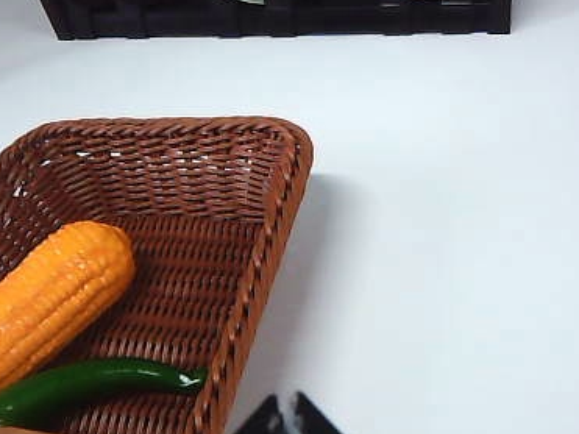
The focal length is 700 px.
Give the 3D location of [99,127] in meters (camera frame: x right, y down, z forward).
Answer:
(-0.116, -0.054, 0.436)

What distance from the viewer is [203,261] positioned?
1.357ft

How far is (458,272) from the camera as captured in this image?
386 mm

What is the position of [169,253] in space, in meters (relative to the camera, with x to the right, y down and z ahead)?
(-0.073, 0.022, 0.427)

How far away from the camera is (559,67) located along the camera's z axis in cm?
50.1

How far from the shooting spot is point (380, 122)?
0.50 meters

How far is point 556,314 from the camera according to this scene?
35.3 centimetres

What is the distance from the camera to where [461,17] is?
0.55 metres

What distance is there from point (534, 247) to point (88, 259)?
0.24 meters

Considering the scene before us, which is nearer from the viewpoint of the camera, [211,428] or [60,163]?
[211,428]

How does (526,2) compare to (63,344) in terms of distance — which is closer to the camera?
(63,344)

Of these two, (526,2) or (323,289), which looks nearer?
(323,289)

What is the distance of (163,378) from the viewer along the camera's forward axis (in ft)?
1.12

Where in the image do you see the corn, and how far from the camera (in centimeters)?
[24, 317], 34.8 centimeters

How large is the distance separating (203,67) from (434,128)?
0.706ft

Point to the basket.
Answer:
(242,264)

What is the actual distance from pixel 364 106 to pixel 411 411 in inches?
9.90

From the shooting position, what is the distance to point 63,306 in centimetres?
35.6

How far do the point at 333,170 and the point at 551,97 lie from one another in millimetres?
154
